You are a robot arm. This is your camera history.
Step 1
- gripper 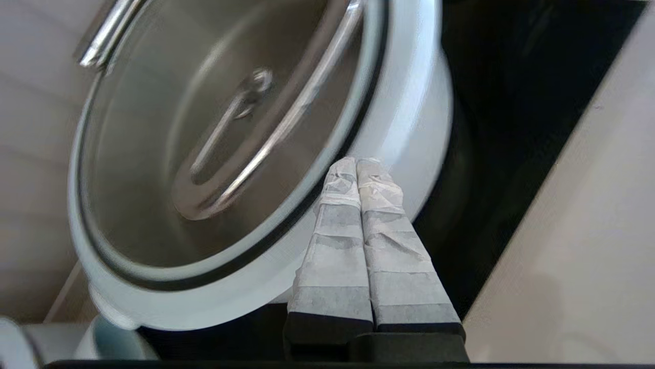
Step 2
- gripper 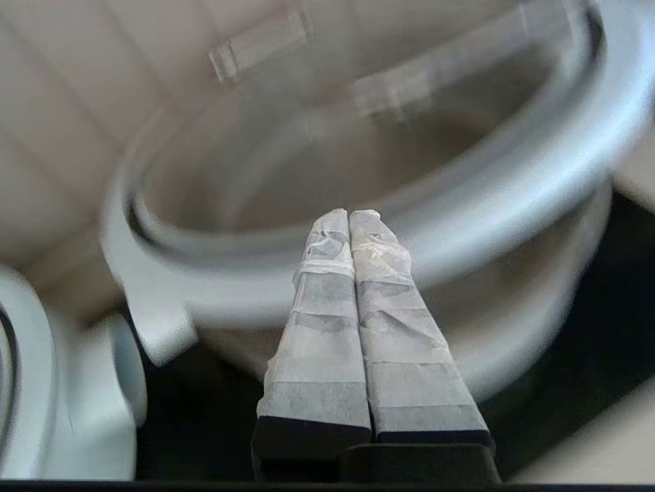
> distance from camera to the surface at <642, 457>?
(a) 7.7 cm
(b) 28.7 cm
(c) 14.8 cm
b
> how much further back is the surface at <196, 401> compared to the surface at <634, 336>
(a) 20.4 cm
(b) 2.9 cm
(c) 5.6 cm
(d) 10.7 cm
c
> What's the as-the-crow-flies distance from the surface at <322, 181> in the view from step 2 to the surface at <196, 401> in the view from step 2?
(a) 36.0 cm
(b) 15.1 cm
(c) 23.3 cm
c
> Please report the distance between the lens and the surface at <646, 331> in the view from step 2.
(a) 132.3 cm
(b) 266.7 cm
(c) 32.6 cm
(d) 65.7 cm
c
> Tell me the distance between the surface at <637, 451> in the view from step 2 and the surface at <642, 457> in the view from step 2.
0.4 cm
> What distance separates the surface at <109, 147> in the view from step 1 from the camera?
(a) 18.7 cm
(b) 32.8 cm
b
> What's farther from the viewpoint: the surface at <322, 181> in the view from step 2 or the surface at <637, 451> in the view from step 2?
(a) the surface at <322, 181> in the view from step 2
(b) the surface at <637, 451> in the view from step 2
a
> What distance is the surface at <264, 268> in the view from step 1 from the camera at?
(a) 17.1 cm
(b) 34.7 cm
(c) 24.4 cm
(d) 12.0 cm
a
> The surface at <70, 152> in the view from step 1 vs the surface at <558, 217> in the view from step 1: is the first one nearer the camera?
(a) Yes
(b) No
b
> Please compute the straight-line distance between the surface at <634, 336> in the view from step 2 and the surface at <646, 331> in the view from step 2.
0.9 cm
